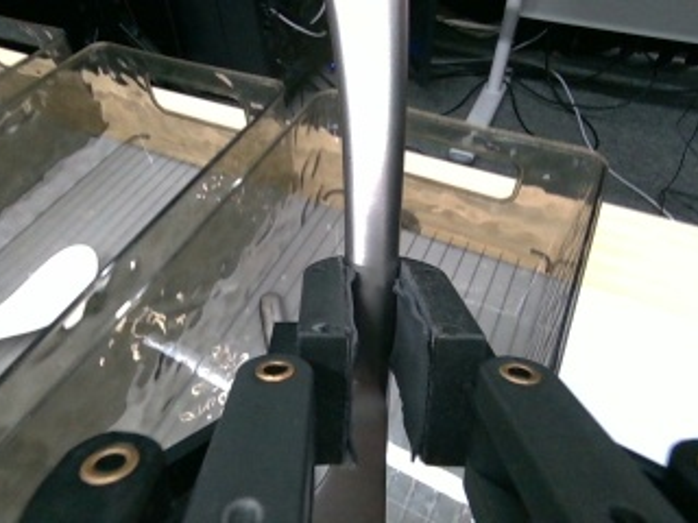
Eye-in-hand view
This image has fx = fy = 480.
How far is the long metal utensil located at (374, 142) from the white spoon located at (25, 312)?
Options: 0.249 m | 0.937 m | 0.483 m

0.249 m

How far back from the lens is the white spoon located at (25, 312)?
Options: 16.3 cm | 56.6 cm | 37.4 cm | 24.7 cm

24.7 cm

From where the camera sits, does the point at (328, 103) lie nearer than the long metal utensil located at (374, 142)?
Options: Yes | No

No

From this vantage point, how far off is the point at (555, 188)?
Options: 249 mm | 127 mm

249 mm

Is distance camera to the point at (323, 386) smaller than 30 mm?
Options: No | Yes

No

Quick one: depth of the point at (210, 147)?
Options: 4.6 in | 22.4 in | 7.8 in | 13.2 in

13.2 in

